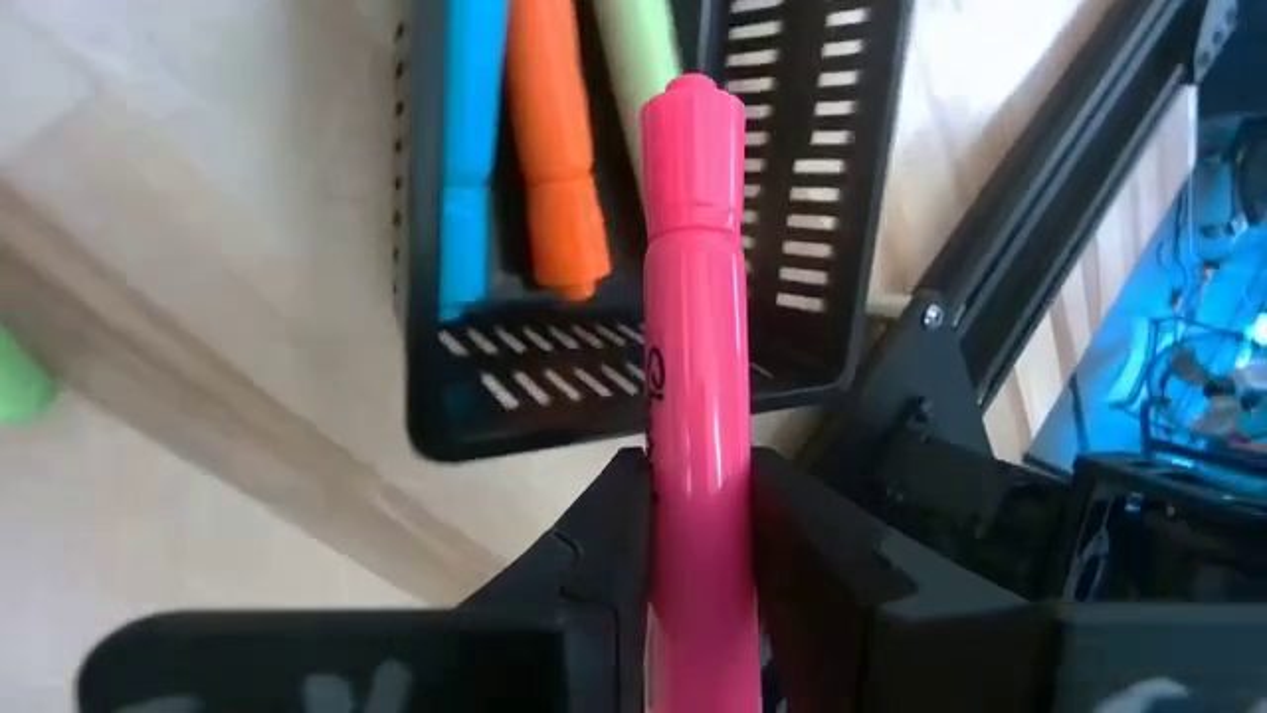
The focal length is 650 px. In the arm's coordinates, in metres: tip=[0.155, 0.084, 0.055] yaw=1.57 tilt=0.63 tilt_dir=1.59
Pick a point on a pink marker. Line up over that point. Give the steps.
Pink marker: pixel (693, 258)
Spot straight below the gripper: (621, 422)
Offset right in the image ≈ -0.002 m
Offset up in the image ≈ 0.036 m
Image right, in the arm's axes = (cos(yaw), sin(yaw)) = (cos(1.57), sin(1.57)) = (0.001, 1.000)
Image up, in the arm's axes = (-sin(yaw), cos(yaw)) = (-1.000, 0.001)
Move = offset right * image right + offset up * image up = -0.002 * (0.001, 1.000) + 0.036 * (-1.000, 0.001) = (-0.036, -0.002) m
Goal = tip + move = (0.155, 0.084) + (-0.036, -0.002) = (0.119, 0.082) m
Length of the move = sqrt((-0.036)^2 + (-0.002)^2) = 0.036 m
Lined up before moving (within 0.02 m)? 0.036 >= 0.02, so no
